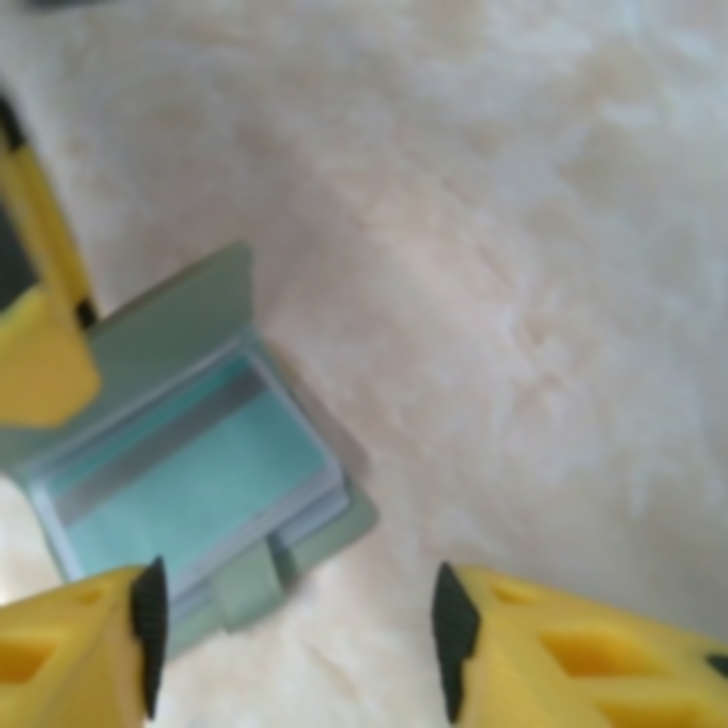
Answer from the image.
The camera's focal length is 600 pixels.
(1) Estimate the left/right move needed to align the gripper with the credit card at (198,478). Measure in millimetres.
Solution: Close to 35mm left.
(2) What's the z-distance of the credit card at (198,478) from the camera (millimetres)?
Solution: 210mm from the camera.
